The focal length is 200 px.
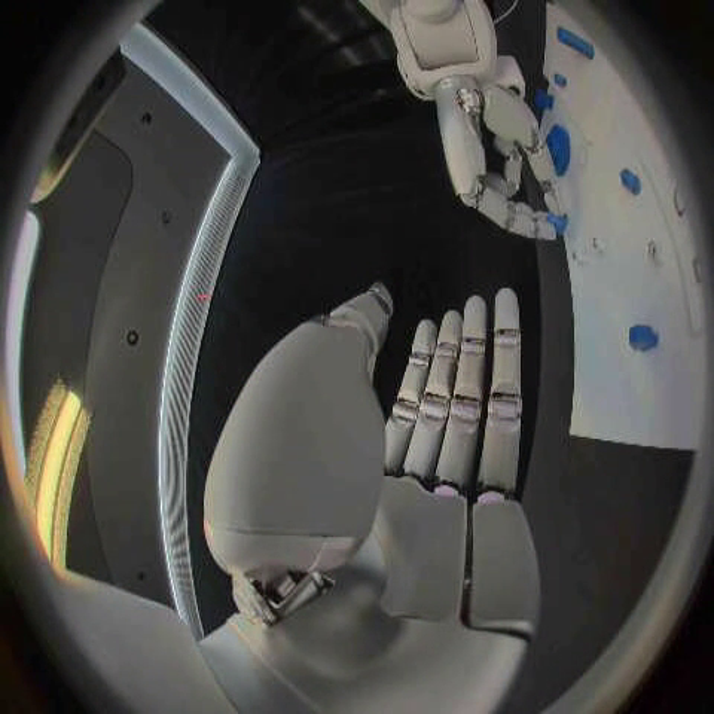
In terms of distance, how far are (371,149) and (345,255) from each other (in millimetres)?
535

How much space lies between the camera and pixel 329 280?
743mm

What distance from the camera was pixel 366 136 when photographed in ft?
2.741

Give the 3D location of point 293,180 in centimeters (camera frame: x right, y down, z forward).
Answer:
(-38.3, -82.3, 96.4)

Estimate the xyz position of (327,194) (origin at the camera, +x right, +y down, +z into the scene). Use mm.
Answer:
(-151, -625, 837)

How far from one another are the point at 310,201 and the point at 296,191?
160 mm

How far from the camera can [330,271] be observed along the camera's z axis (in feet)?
2.445

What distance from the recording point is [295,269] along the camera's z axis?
2.679 ft

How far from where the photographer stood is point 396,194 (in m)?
0.704

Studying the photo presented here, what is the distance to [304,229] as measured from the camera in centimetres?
84.3

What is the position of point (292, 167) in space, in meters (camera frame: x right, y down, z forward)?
(-0.421, -0.953, 1.006)

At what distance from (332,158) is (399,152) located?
0.378 metres

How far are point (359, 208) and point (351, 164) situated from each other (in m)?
0.282

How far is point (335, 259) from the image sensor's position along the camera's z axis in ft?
2.453

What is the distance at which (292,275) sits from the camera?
2.675ft

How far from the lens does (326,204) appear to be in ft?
2.707
